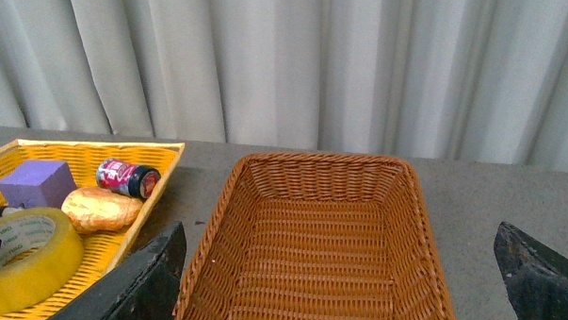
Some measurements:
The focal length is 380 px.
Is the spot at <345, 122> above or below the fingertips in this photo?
above
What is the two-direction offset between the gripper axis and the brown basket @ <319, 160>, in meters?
right 0.015 m, down 0.207 m
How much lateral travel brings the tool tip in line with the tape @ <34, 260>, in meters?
left 0.289 m
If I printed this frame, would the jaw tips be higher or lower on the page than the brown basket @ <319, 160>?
lower
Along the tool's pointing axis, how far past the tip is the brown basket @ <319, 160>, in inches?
approx. 14.5 in
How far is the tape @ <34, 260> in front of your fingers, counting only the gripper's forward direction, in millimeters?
approx. 201 mm
